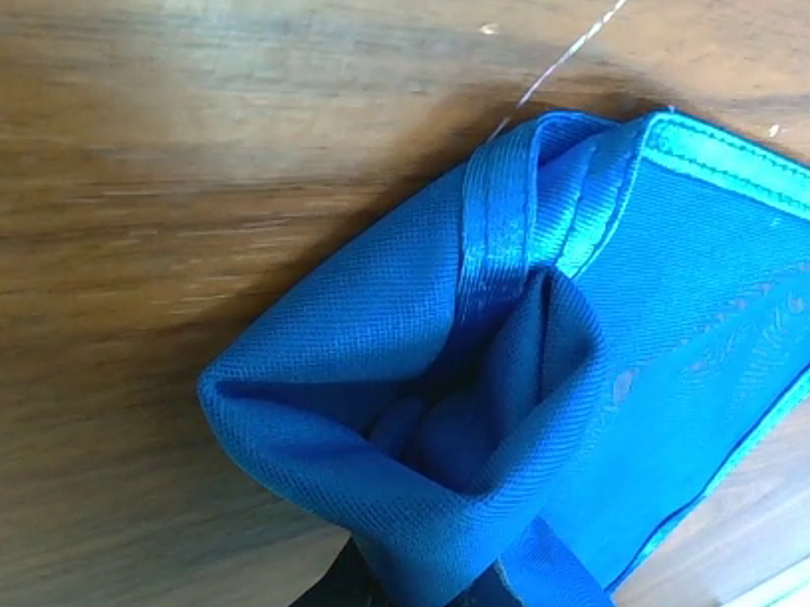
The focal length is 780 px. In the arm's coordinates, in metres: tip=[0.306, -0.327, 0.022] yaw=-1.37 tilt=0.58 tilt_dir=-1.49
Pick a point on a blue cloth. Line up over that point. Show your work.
Blue cloth: pixel (531, 367)
Going straight down, the gripper lands at: (402, 489)
Offset right in the picture ≈ 0.011 m
Offset up in the picture ≈ 0.051 m
Picture right, in the arm's axes = (cos(yaw), sin(yaw)) = (cos(-1.37), sin(-1.37)) = (0.199, -0.980)
Picture up, in the arm's axes = (-sin(yaw), cos(yaw)) = (0.980, 0.199)
Move = offset right × picture right + offset up × picture up = 0.011 × (0.199, -0.980) + 0.051 × (0.980, 0.199) = (0.052, -0.001) m
New position = tip + move = (0.306, -0.327) + (0.052, -0.001) = (0.358, -0.328) m
Distance to move = √(0.052² + (-0.001)²) = 0.052 m
Lined up to begin with (within 0.02 m)? 0.052 ≥ 0.02, so no
